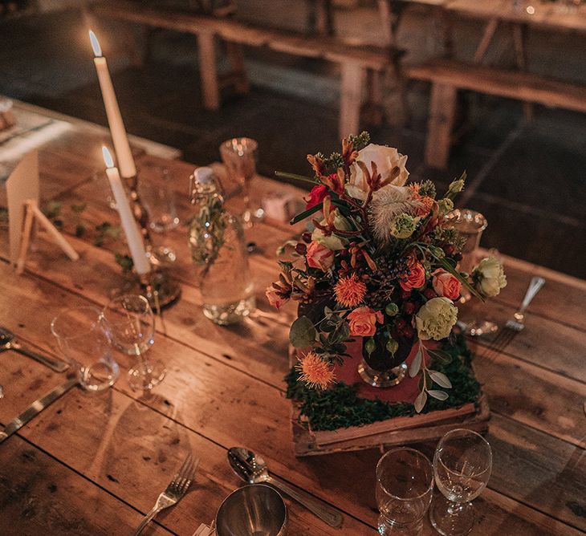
The flower arrangement is roughly 0.35m across.
The width of the lit candle at <112, 113> is 0.02m.
Judging from the image, the wooden crate is about 0.27m long.
Physically, the lit candle at <112, 113> is about 0.24m in length.
